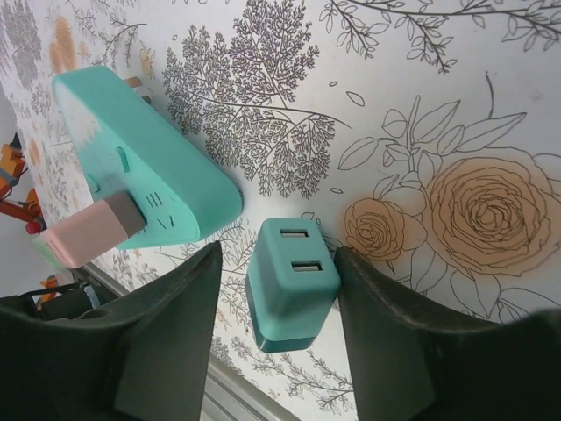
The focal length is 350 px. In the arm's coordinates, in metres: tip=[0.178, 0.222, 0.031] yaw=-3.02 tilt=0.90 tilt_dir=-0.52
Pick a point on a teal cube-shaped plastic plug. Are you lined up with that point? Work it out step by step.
Teal cube-shaped plastic plug: at (294, 295)
Where the gripper would land if lowered vertically: (278, 253)
Offset right in the picture ≈ 0.023 m
Offset up in the picture ≈ -0.003 m
Picture right, in the arm's axes = (cos(yaw), sin(yaw)) = (cos(-3.02), sin(-3.02)) = (-0.993, -0.121)
Picture up, in the arm's axes = (-sin(yaw), cos(yaw)) = (0.121, -0.993)
Move = offset right * picture right + offset up * picture up = 0.023 * (-0.993, -0.121) + (-0.003) * (0.121, -0.993) = (-0.023, 0.000) m
New position = tip + move = (0.178, 0.222) + (-0.023, 0.000) = (0.155, 0.222) m
Length of the move = sqrt((-0.023)^2 + 0.000^2) = 0.023 m
Lined up (within 0.02 m)? 0.023 >= 0.02, so no
